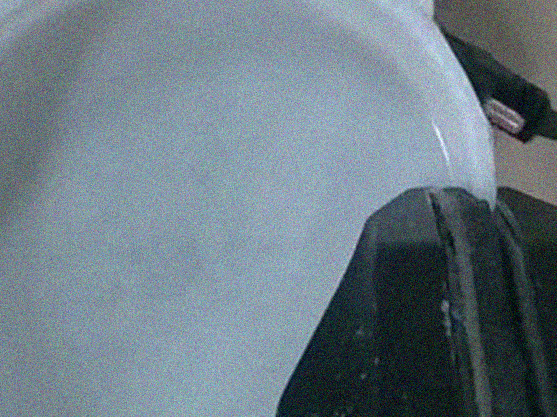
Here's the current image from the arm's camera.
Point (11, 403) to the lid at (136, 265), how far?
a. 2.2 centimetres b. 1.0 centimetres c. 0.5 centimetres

a.

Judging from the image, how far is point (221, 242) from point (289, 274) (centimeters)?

1.0 centimetres

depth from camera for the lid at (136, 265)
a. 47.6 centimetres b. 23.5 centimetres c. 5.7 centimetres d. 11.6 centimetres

d.

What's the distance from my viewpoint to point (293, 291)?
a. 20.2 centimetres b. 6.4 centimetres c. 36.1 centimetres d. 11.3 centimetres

d.

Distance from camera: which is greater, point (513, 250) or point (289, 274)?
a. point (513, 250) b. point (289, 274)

b.

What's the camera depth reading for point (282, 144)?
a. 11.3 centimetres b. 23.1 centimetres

a.

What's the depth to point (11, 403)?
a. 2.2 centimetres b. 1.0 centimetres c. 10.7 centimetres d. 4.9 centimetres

c.

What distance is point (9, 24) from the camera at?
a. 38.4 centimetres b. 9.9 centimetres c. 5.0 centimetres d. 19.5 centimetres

b.

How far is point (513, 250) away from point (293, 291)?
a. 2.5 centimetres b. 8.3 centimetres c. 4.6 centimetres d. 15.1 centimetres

c.

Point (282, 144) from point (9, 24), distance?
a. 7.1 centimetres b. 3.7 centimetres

b.

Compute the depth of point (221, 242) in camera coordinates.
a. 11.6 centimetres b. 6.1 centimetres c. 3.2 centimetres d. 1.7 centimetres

a.

